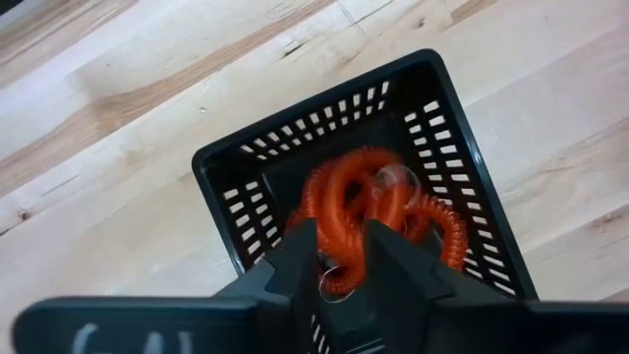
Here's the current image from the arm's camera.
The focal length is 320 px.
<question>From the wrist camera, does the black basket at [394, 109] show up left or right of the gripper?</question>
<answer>To center on the black basket at [394, 109], the arm must translate right.</answer>
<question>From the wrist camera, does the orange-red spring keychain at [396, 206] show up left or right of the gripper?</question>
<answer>To center on the orange-red spring keychain at [396, 206], the arm must translate right.</answer>
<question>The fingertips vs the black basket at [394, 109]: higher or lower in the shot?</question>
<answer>The fingertips are lower in the shot.</answer>
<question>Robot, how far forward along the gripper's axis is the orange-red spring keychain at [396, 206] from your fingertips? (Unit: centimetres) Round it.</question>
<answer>Ignoring sideways offset, the orange-red spring keychain at [396, 206] is ahead of the fingertips along the gripper's pointing direction by 4 centimetres.</answer>
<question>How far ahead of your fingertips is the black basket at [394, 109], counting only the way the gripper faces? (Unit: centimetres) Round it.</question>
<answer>The approach depth from the fingertips to the black basket at [394, 109] is about 8 centimetres.</answer>
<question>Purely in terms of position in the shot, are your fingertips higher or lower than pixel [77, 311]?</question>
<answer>The fingertips are higher in the shot.</answer>
